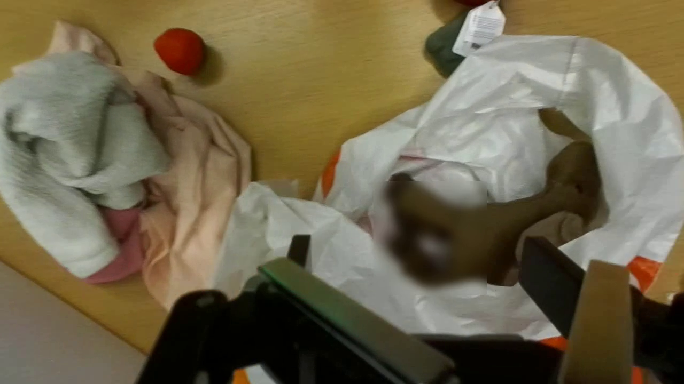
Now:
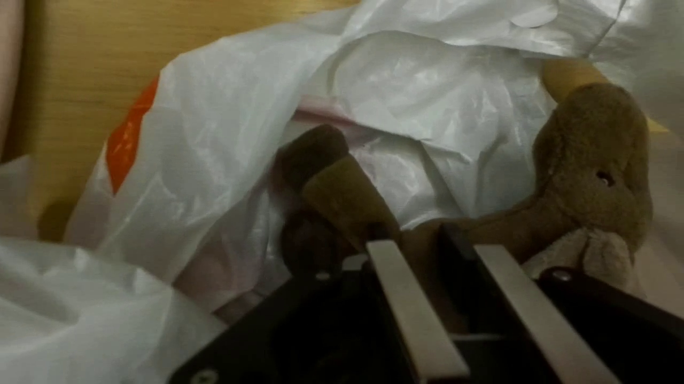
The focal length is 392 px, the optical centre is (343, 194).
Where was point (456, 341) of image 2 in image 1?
on the gripper
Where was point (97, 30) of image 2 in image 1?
[276, 169]
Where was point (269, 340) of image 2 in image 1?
on the gripper
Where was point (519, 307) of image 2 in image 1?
on the gripper
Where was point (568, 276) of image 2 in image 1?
on the gripper
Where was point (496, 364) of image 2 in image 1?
on the gripper
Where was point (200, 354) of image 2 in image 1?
on the gripper
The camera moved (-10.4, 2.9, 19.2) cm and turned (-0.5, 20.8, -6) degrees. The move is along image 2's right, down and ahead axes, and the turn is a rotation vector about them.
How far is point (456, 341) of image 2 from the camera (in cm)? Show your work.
Match in image 1: it moves with the camera, so can't triangulate
Depth ≈ 9.2 cm
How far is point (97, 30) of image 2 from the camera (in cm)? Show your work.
Match in image 1: (276, 169)
Lens distortion: small
Corrected for the turn = (276, 169) rotated by (0.5, -20.8, 6) degrees = (116, 146)
Shift in y = 146 - 30 = 116 px
Pixels from centre = 146 - 194 = -48 px
Depth = (focal length * move down - pixels from centre * move ahead) / shift = (392 * 2.9 - (-48) * 19.2) / 116 = (1136.8 - (-921.6)) / 116 = 2058.4 / 116 = 17.7 cm
